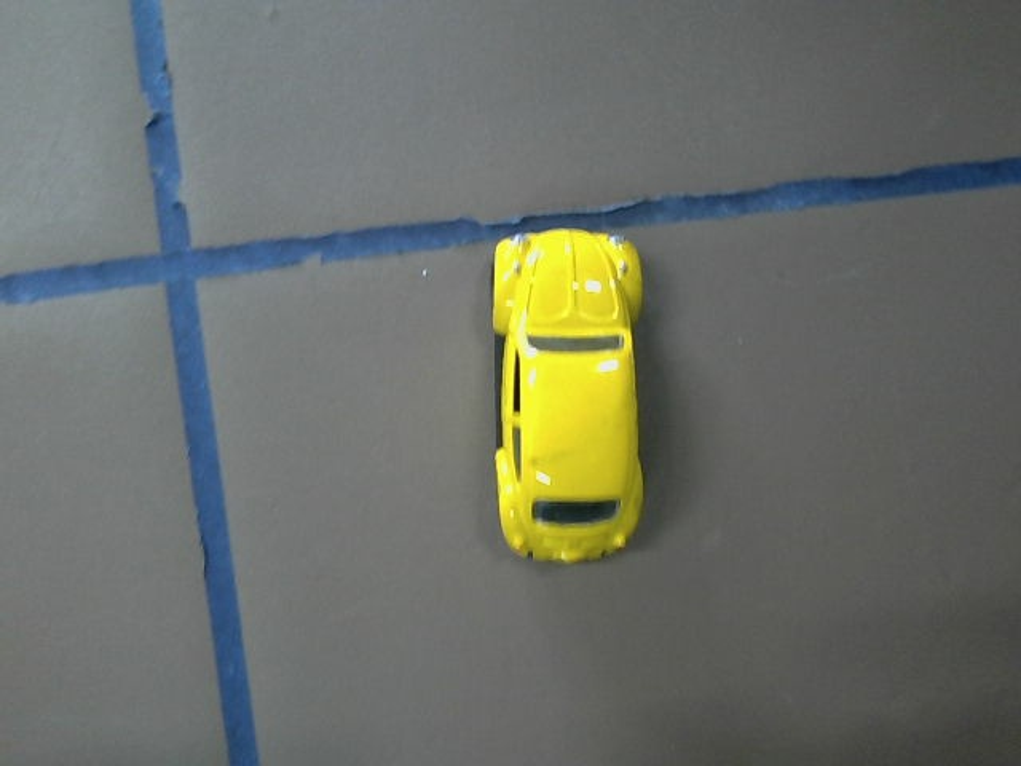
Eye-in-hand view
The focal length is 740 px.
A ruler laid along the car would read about 10.5 centimetres.
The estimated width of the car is 4.3 centimetres.
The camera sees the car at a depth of 22.8 centimetres.
